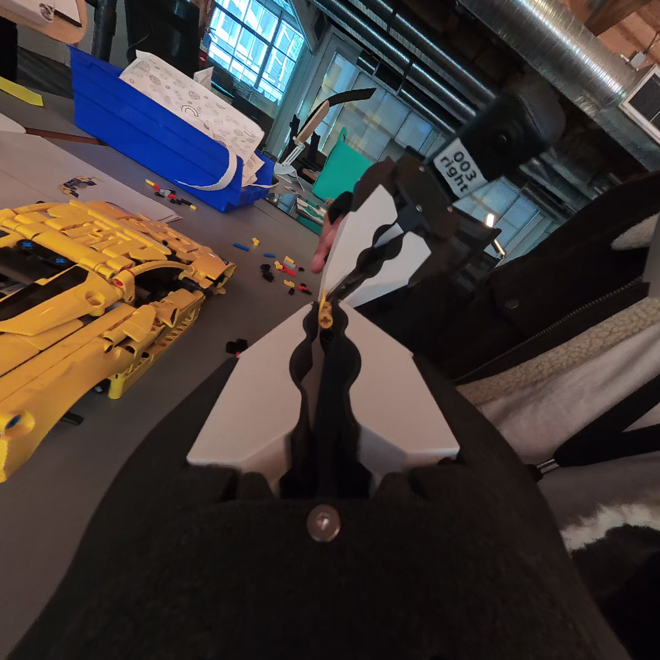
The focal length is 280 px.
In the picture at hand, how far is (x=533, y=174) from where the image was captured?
195.80 inches

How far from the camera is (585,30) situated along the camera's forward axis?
2.463m

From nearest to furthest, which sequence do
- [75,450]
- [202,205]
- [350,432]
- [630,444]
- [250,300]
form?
1. [350,432]
2. [75,450]
3. [630,444]
4. [250,300]
5. [202,205]

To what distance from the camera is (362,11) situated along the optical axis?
14.017 ft

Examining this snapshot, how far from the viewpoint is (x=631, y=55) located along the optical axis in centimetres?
288.8

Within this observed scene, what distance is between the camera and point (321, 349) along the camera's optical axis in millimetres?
341

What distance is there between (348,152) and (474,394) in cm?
131.6

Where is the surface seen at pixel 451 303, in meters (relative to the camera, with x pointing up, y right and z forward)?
(0.037, 0.172, 0.391)

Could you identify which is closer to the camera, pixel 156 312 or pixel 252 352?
pixel 252 352

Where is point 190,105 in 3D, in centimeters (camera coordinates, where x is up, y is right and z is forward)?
(42.8, -26.6, 52.7)

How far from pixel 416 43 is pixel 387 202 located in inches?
228.80

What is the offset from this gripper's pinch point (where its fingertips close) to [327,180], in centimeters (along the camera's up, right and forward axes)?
(71.3, -1.4, 119.6)

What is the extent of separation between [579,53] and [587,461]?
404.4 cm

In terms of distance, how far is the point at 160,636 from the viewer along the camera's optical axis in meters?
0.038

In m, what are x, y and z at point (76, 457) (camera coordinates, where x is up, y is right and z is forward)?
(-0.065, -0.130, 0.142)

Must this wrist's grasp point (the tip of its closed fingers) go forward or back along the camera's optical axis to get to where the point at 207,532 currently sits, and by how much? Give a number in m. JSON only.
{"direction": "back", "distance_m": 0.104}

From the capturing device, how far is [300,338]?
10.4 cm

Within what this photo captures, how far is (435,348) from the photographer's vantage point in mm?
388

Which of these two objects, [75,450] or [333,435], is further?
[333,435]

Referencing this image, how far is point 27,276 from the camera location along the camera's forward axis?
5.27 inches

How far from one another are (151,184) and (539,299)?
56.5 cm

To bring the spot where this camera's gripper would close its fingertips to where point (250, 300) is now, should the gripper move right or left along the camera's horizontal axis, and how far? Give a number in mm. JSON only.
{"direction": "left", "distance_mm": 98}

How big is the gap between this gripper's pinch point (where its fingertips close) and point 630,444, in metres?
0.251

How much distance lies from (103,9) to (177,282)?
2.280ft

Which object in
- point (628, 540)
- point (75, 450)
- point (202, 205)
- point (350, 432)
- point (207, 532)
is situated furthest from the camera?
point (202, 205)

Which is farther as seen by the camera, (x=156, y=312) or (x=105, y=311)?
(x=156, y=312)

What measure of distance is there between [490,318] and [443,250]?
182 mm
